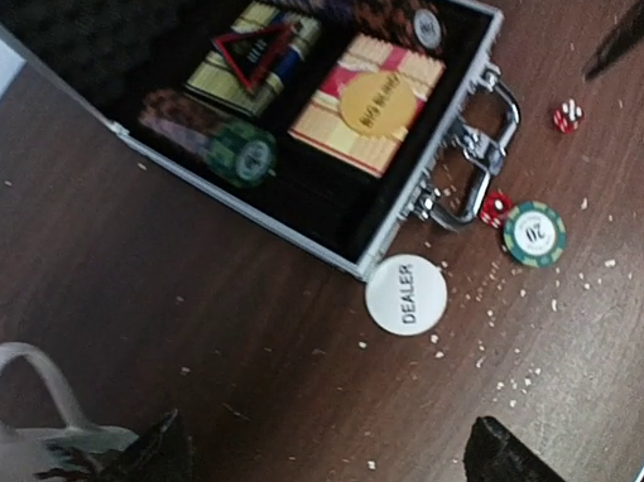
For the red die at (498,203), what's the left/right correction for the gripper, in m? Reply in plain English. Measured sideways from the fingers, the position of the red die at (498,203) is 0.103 m right.
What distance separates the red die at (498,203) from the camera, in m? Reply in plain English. Seen from the camera, the red die at (498,203) lies at a depth of 0.243 m.
